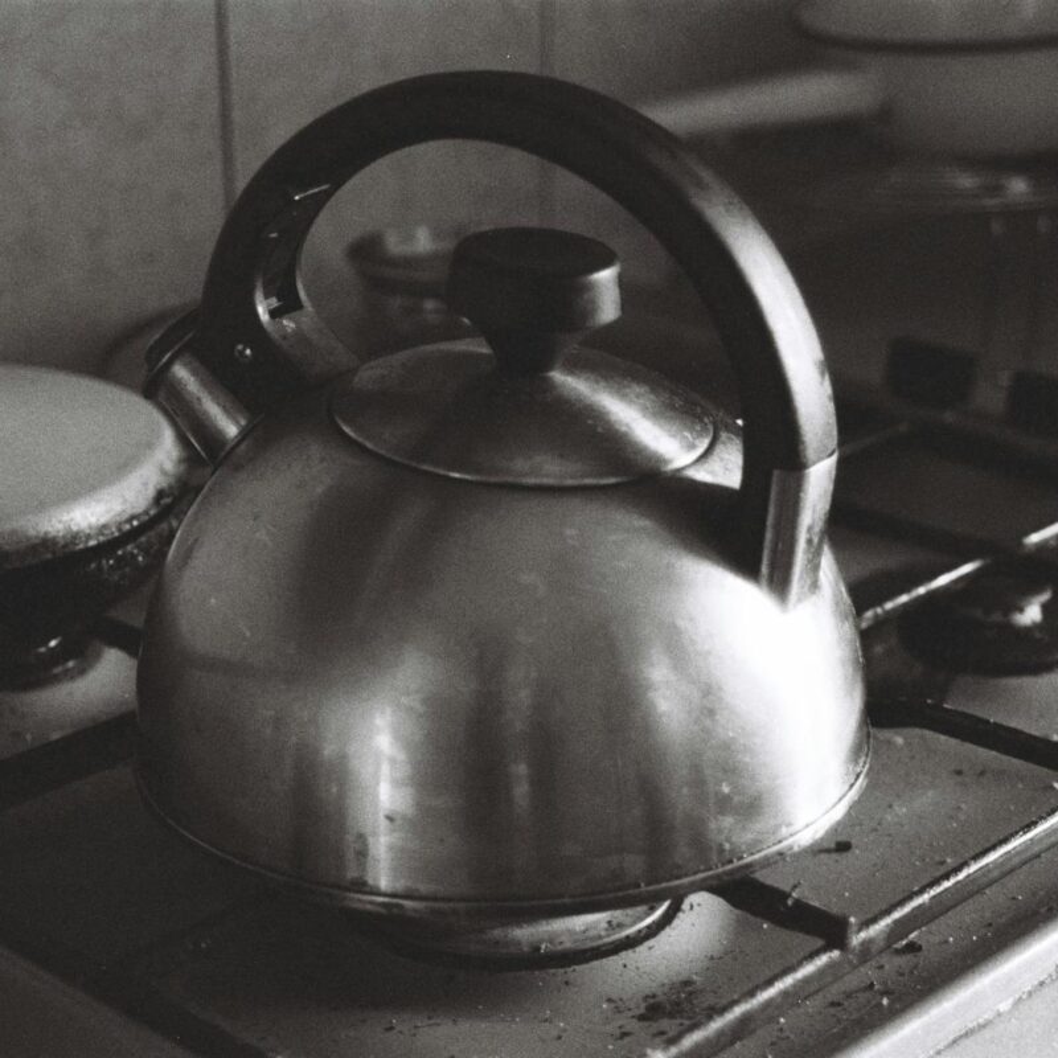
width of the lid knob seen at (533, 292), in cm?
Best guess: 4.8 cm.

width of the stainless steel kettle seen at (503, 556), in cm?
Best guess: 23.3 cm.

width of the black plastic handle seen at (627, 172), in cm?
Best guess: 16.7 cm.

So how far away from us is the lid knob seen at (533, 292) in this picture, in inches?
I'd estimate 32.4 in.

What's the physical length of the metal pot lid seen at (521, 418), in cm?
I make the metal pot lid seen at (521, 418) about 10.9 cm.

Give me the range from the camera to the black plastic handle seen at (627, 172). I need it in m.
The depth is 0.804 m.

